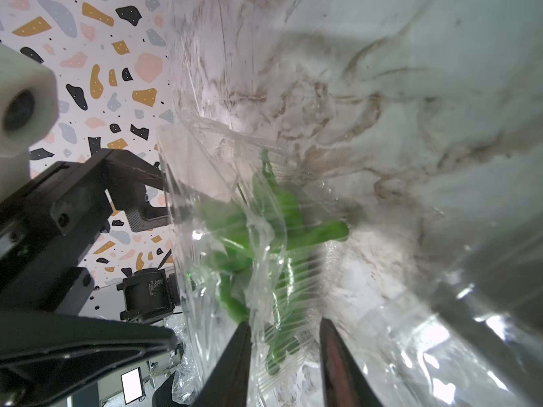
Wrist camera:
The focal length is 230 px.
Prompt: Camera distance of the point at (128,350)?
Response: 11 cm.

Prompt: Compare the depth of the point at (175,96) and the point at (352,312); which is closer to the camera?
Response: The point at (352,312).

Prompt: Is the point at (368,54) more than 20 cm from where the picture was taken? True or false?
Response: False.

Prompt: Calculate the distance from the point at (368,54) to the point at (175,96).
Response: 47 cm.

